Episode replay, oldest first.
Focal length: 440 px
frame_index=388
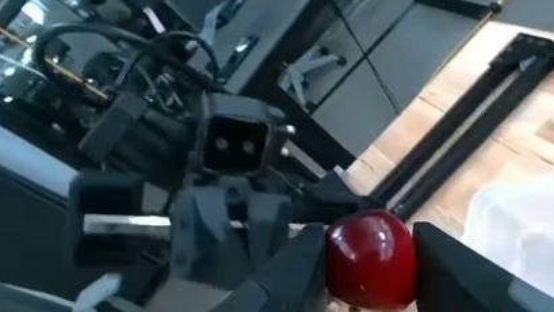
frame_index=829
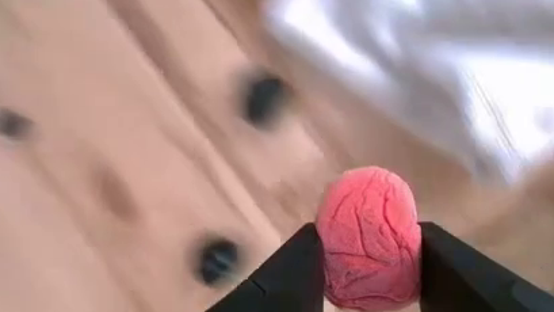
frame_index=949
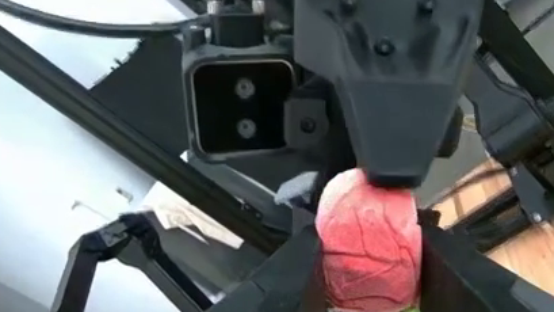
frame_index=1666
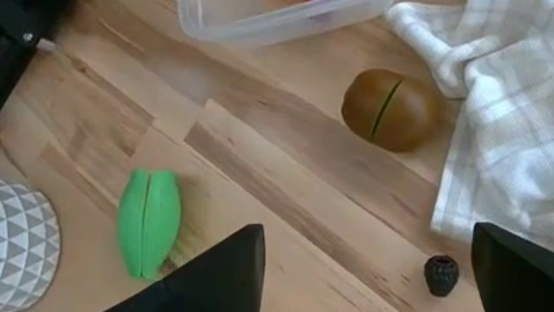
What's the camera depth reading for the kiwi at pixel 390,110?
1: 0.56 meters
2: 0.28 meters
2
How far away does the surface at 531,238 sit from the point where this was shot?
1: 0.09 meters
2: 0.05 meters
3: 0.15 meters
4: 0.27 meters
4
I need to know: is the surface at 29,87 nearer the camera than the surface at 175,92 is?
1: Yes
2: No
2
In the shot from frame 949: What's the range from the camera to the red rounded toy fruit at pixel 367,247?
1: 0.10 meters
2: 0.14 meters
1
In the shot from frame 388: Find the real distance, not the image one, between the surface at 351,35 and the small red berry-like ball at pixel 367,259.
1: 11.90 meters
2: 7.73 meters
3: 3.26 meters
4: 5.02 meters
3
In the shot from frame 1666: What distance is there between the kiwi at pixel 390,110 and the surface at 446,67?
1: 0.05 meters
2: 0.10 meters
1
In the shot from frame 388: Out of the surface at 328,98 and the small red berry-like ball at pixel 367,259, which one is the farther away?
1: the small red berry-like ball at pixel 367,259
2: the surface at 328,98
2
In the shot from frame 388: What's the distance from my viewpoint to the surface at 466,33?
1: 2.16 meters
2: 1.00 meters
1
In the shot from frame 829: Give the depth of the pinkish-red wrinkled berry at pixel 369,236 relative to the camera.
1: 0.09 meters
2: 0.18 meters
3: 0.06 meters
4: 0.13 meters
1
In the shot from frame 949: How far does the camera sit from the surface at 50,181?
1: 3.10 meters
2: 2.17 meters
1
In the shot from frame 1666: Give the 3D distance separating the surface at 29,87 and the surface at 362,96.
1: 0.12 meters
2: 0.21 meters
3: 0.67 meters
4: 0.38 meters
4
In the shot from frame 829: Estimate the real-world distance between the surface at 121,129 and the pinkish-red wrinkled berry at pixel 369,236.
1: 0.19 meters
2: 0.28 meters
1
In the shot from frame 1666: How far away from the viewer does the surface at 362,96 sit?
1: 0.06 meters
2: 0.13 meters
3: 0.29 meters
3
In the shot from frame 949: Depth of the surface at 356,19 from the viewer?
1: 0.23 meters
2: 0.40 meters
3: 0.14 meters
3
